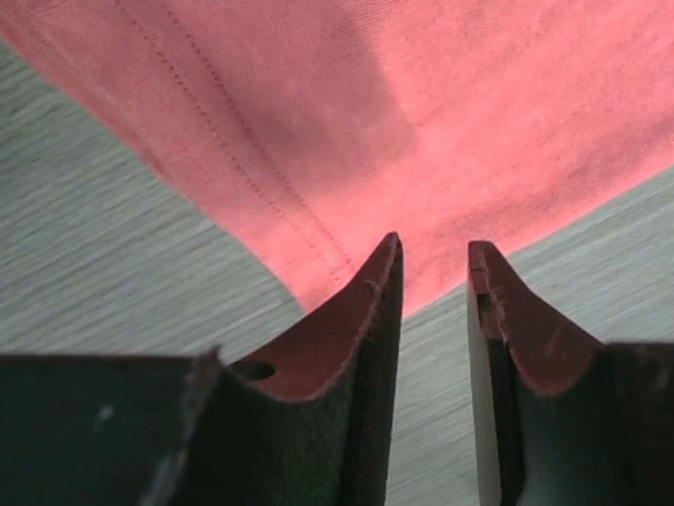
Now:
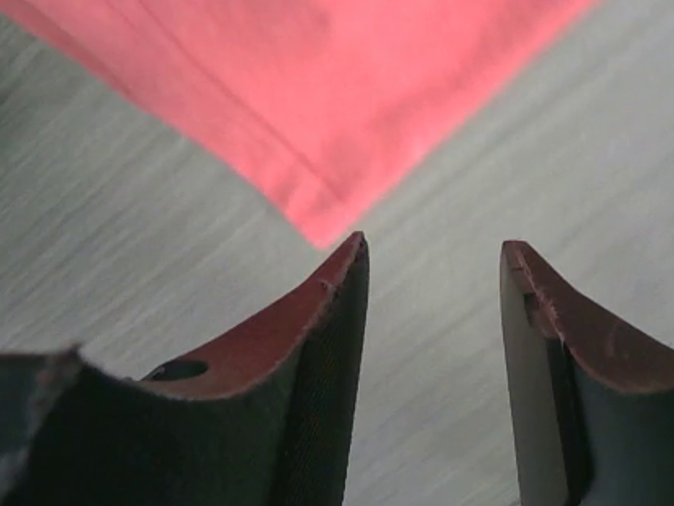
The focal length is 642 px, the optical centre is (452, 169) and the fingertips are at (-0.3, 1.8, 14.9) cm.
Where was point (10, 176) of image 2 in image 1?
out of view
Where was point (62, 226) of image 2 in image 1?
[30, 298]
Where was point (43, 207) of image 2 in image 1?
[10, 276]
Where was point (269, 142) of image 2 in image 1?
[317, 243]
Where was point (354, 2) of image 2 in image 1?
[458, 108]
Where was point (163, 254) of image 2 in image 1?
[147, 335]
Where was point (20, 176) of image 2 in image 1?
out of view
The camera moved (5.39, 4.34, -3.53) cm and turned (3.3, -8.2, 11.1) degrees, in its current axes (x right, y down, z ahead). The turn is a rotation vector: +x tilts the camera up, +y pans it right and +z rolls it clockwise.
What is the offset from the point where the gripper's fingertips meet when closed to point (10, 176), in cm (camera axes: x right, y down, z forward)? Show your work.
Match in image 1: out of view, so can't triangulate
Depth by eye ≈ 19.9 cm
Right of the camera ≈ -13.9 cm
Down from the camera ≈ 0.2 cm
Offset = (right, down, depth) - fingertips = (-13.9, 0.2, 19.9) - (-0.3, 1.8, 14.9) = (-13.6, -1.6, 5.0) cm
Between the fingers? no
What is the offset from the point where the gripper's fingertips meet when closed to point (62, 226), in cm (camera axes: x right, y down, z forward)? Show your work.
Match in image 1: (30, 298)
Lens distortion: small
Without the rotation = (30, 298) rotated by (-3.3, 8.2, -11.1) degrees = (178, 392)
Disparity in y = 392 - 226 = 166 px
Pixels from centre = 392 - 169 = 223 px
Depth = (focal length * move down - pixels from centre * move ahead) / disparity = (642 * 4.34 - 223 * (-3.53)) / 166 = (2786.28 - (-787.19)) / 166 = 3573.47 / 166 = 21.5 cm
Right of the camera ≈ -13.2 cm
Down from the camera ≈ 2.0 cm
Offset = (right, down, depth) - fingertips = (-13.2, 2.0, 21.5) - (-0.3, 1.8, 14.9) = (-12.9, 0.2, 6.6) cm
Between the fingers? no
